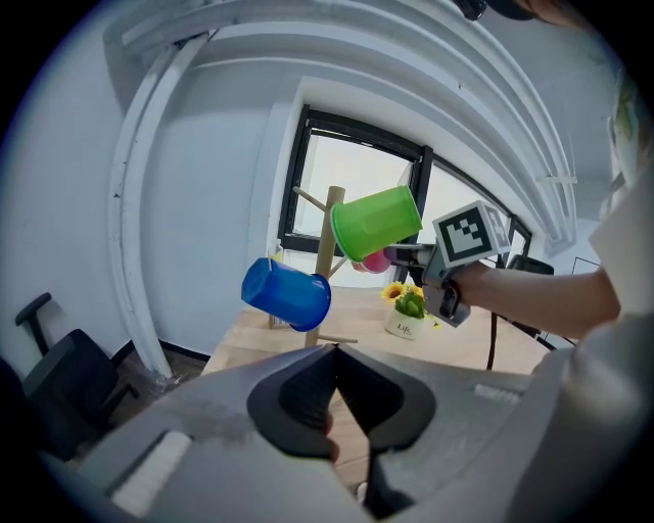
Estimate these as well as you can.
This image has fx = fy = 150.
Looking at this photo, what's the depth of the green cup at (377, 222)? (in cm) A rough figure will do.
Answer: Estimated at 13 centimetres.
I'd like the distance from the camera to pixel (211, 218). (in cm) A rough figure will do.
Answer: Around 61 centimetres.
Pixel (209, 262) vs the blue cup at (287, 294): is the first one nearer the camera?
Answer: No
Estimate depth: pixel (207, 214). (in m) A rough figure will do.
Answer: About 0.60 metres.
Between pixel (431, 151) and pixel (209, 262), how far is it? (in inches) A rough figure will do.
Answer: Somewhere around 64 inches.
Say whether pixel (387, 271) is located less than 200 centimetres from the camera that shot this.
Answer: Yes
